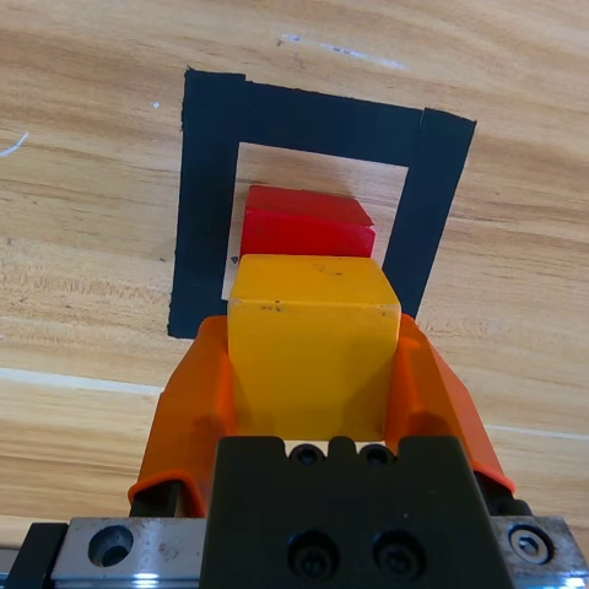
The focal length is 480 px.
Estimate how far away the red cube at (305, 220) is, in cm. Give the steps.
Physical span ≈ 3.9 cm
Edges: (245, 220), (371, 222)
Span in the image = √((371 - 245)² + (222 - 220)²) = 126 px
Depth = focal length × physical span / span in the image = 480 × 3.9 / 126 = 14.9 cm
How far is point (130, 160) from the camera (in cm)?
17.2
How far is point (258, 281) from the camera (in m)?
0.123
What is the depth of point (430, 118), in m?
0.169
